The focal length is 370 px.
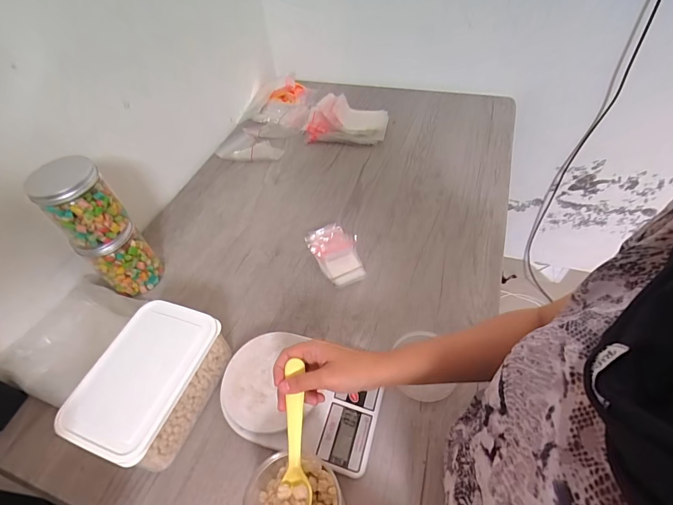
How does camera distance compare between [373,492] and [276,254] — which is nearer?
[373,492]

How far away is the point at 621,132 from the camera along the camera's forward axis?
0.96 m

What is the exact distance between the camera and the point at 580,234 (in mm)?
1262

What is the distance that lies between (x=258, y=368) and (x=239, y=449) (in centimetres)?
10.1

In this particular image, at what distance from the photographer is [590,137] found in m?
0.98

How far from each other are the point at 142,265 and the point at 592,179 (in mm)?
1209

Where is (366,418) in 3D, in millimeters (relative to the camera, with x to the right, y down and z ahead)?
(38, 213, 469)

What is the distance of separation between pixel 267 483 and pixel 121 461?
160 mm

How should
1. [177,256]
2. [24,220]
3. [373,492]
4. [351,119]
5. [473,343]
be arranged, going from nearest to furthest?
1. [473,343]
2. [373,492]
3. [24,220]
4. [177,256]
5. [351,119]

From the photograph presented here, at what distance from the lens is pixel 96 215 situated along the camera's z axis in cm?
52.5

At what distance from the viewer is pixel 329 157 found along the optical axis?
2.854ft

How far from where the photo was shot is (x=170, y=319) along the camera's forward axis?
0.50m

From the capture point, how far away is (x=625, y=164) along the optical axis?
1.03m

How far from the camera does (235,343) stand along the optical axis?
58.0 centimetres

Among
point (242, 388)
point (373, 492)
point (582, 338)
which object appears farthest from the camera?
point (242, 388)

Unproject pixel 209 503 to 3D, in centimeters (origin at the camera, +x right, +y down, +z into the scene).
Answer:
(-15.3, 30.2, 44.0)

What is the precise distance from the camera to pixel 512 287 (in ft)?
4.94

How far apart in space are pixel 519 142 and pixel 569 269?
65.2 cm

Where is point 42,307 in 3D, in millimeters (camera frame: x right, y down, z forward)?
(-483, 91, 603)

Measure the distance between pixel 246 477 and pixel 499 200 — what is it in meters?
0.63

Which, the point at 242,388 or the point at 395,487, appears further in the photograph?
the point at 242,388

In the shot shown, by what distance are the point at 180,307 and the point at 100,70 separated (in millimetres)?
682

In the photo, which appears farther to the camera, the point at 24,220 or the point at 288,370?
the point at 24,220
